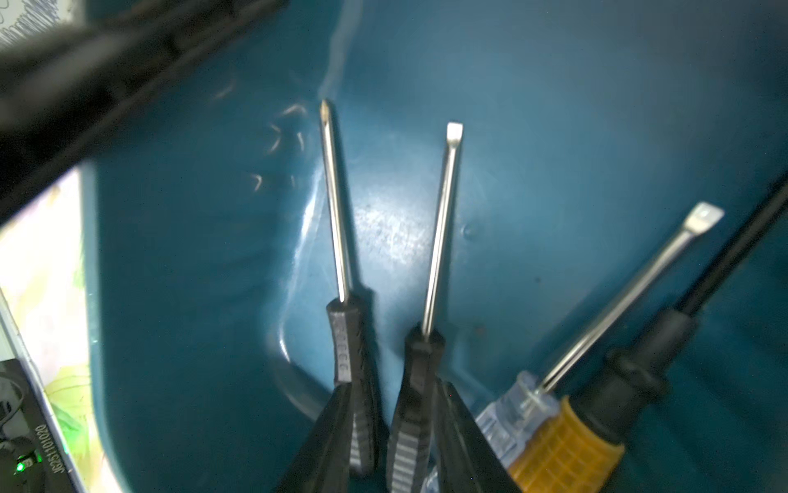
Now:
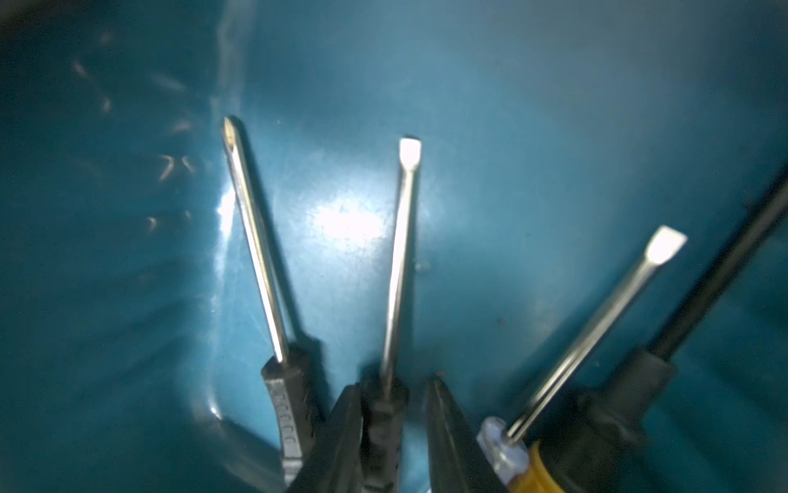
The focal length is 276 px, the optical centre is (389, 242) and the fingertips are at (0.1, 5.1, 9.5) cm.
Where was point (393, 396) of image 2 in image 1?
[431, 340]
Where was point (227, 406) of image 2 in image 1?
[293, 348]
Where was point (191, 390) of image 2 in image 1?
[268, 329]
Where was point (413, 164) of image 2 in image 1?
[455, 140]
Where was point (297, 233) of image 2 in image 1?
[367, 200]
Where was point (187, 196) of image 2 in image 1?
[289, 164]
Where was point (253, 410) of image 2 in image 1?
[313, 353]
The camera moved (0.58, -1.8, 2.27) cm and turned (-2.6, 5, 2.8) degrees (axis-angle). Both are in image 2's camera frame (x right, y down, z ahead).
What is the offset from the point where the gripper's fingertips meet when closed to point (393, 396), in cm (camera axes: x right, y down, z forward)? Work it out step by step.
In image 1: (431, 340)
Lens distortion: small
Without the rotation = (431, 340) rotated by (2.6, -5, -2.8) degrees = (410, 324)
Parallax in y = 324 - 396 = -72 px
Pixels from centre = 324 - 242 = 82 px
Depth = (focal length · move down - pixels from centre · move ahead) / parallax = (276 · (-1.8) - 82 · 2.27) / (-72) = (-496.8 - 186.14) / (-72) = -682.94 / (-72) = 9.5 cm
Right of the camera ≈ 0.1 cm
Down from the camera ≈ 4.9 cm
Offset = (right, down, depth) - fingertips = (0.1, 4.9, 9.5) - (0.1, 5.1, 9.5) = (0.0, -0.2, 0.0) cm
Would the fingertips close on that exact spot? yes
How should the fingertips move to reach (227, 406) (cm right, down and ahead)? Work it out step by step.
In image 1: (293, 348)
Lens distortion: small
Without the rotation = (293, 348) rotated by (2.6, -5, -2.8) degrees = (272, 342)
Parallax in y = 342 - 406 = -64 px
Pixels from centre = 342 - 242 = 100 px
Depth = (focal length · move down - pixels from centre · move ahead) / parallax = (276 · (-1.8) - 100 · 2.27) / (-64) = (-496.8 - 227) / (-64) = -723.8 / (-64) = 11.3 cm
Right of the camera ≈ -6.7 cm
Down from the camera ≈ 6.3 cm
Offset = (right, down, depth) - fingertips = (-6.7, 6.3, 11.3) - (0.1, 5.1, 9.5) = (-6.8, 1.2, 1.8) cm
Would the fingertips close on that exact spot? no
